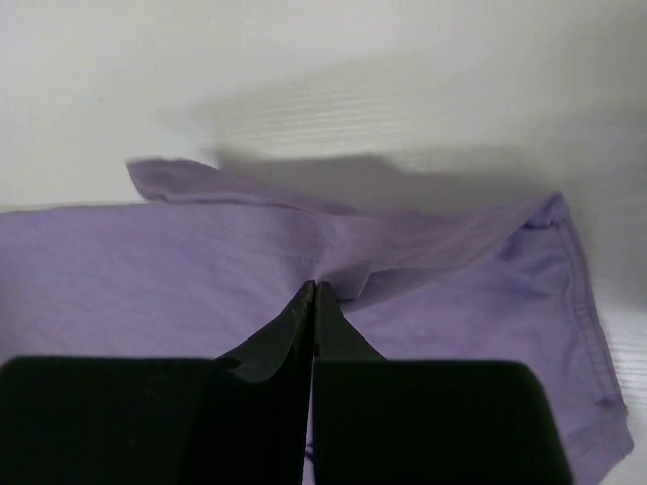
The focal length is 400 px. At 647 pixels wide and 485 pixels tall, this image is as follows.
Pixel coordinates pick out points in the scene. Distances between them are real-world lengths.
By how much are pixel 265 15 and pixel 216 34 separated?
3.7 centimetres

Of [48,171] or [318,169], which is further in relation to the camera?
[48,171]

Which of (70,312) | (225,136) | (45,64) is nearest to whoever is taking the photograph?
(225,136)

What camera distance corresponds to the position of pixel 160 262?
32.3 centimetres

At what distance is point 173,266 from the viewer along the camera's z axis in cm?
31.9

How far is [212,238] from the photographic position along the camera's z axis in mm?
300

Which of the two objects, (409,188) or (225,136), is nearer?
(409,188)

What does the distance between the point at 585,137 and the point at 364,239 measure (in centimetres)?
13.2

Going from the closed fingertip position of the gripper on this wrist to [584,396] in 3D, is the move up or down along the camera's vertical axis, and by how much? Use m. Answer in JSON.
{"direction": "down", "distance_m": 0.074}

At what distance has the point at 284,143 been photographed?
0.862ft

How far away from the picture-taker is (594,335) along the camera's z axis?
22.2cm

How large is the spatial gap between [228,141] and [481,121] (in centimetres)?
16.5

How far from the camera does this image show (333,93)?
24.5 centimetres

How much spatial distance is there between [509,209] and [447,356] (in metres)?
0.10

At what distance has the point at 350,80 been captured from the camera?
23.9 centimetres

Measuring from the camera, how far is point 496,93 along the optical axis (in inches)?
8.47

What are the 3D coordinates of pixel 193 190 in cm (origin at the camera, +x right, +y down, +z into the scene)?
(-9.6, -3.4, 27.4)

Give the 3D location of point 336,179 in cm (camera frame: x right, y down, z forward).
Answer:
(0.2, -3.9, 25.6)

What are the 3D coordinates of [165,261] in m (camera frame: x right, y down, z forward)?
(-0.136, 0.018, 0.321)

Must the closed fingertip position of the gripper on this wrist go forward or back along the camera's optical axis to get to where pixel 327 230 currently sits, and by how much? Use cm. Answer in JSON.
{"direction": "forward", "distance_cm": 11.1}

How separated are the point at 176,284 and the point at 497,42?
0.28 metres

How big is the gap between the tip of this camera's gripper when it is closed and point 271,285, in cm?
14.7

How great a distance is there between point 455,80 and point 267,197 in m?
0.14

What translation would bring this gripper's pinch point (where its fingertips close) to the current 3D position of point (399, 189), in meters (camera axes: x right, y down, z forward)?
(0.047, -0.050, 0.095)

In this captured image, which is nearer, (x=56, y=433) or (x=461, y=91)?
(x=56, y=433)

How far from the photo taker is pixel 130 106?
0.975ft

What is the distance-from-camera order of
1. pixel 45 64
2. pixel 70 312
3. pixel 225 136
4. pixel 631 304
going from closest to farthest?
pixel 631 304, pixel 225 136, pixel 45 64, pixel 70 312
